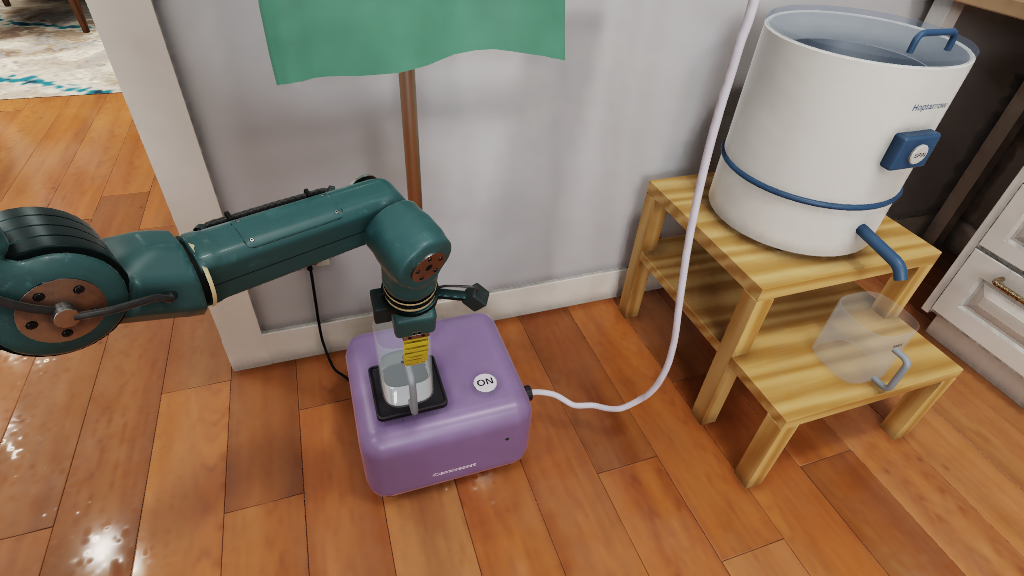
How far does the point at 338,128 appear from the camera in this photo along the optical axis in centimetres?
101.1

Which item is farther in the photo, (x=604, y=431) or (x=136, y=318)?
(x=604, y=431)

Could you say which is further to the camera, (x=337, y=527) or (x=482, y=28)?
(x=337, y=527)

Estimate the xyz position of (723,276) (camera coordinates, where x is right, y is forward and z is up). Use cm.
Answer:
(49.4, 128.4, 2.7)

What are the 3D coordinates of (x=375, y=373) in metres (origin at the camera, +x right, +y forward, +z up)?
(-0.255, 1.029, -0.160)

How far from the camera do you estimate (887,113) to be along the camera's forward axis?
2.837 feet

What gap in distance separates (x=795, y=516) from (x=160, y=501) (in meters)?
1.213

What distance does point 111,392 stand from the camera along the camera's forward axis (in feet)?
3.964

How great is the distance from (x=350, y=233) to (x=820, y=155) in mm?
796

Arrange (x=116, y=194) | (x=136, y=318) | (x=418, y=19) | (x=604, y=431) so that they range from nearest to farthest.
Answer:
(x=136, y=318), (x=418, y=19), (x=604, y=431), (x=116, y=194)

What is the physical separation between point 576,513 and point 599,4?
96.2 cm

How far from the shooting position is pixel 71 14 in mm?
3234

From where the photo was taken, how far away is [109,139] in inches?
82.52

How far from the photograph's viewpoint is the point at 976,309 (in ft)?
4.374

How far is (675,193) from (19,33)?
3.630 meters

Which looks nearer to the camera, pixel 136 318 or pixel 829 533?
pixel 136 318

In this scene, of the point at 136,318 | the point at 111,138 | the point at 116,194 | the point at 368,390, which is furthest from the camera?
the point at 111,138

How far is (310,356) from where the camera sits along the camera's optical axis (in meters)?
1.321

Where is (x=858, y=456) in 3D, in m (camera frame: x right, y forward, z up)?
(0.751, 1.192, -0.365)

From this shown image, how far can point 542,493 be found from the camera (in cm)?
108.3

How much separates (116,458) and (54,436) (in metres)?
0.154

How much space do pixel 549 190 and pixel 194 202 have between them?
0.714 m

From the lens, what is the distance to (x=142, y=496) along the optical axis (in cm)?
103.2
